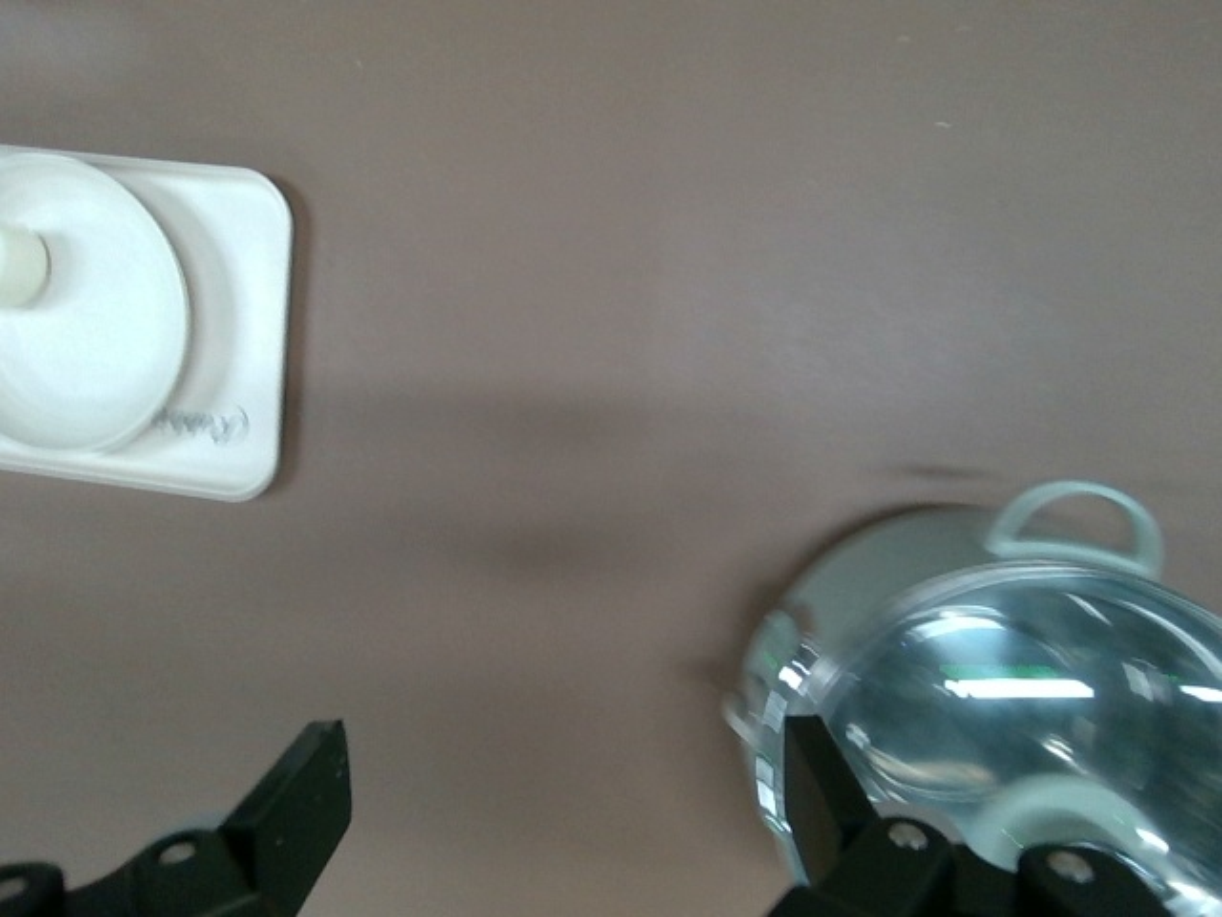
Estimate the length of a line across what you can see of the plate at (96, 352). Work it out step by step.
Real size ~ 19.3 cm
Edges: (94, 169), (94, 449)
Size in pixels = 449 - 169 = 280 px
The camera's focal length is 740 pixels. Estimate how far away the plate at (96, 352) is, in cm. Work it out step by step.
Distance = focal length * real size / size in pixels = 740 * 19.3 / 280 = 51.0 cm
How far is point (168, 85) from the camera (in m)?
0.492
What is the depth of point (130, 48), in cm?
49.2
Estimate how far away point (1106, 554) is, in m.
0.347
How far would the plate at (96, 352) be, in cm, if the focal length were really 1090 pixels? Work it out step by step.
Distance = focal length * real size / size in pixels = 1090 * 19.3 / 280 = 75.1 cm
